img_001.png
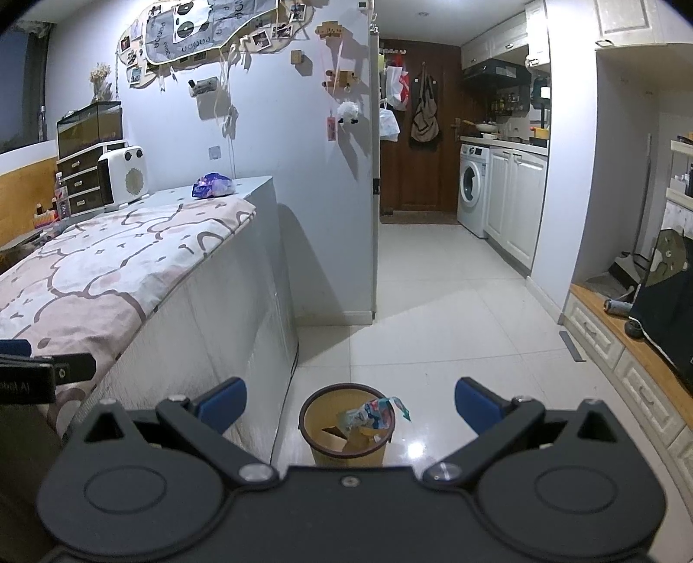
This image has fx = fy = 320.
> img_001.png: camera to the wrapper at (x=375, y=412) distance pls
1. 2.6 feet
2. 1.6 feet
1
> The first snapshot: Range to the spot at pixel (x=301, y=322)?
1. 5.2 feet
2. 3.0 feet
1
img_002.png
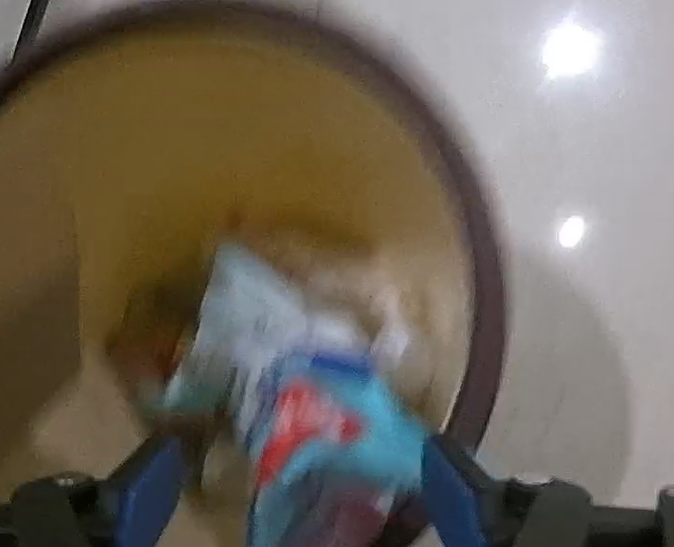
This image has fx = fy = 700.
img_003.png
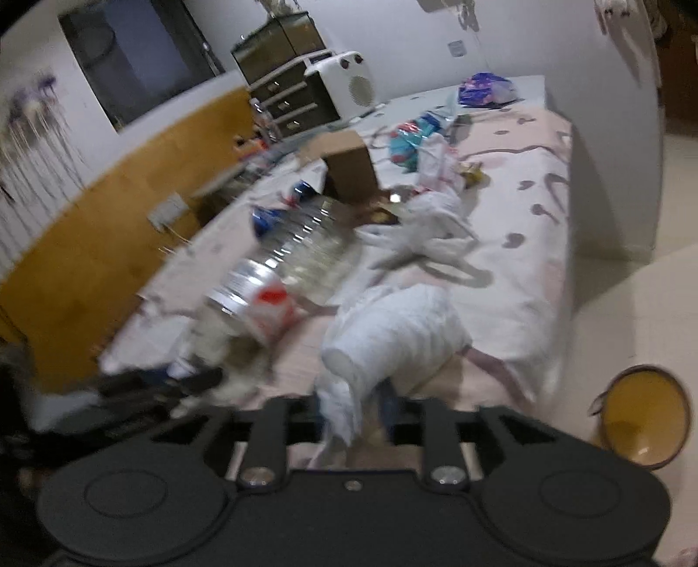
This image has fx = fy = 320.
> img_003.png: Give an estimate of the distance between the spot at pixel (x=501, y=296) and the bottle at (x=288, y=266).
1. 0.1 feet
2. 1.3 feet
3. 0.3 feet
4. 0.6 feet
4
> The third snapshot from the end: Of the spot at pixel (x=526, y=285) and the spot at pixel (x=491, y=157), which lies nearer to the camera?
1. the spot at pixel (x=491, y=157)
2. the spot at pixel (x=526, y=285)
2
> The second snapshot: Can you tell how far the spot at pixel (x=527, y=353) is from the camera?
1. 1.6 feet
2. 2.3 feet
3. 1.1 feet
1
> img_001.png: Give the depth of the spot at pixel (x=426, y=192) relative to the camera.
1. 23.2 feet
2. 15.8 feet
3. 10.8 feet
3
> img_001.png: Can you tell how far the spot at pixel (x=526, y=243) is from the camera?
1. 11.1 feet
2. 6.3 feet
2
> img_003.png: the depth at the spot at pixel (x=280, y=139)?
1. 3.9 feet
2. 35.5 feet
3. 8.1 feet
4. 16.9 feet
1
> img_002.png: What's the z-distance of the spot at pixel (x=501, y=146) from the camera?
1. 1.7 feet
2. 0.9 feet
1
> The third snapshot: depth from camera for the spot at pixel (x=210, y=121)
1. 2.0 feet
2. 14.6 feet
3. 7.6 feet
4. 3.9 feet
4
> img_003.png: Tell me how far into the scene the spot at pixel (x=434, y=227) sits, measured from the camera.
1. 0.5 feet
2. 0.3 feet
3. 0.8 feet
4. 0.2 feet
3
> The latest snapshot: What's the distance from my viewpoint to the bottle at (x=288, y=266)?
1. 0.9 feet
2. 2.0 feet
1
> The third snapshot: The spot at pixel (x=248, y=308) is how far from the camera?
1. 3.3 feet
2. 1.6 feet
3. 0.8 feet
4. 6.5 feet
3
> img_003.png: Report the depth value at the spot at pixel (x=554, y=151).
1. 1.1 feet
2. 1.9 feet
1
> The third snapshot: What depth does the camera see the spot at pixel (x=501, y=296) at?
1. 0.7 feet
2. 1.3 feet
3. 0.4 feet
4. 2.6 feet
1
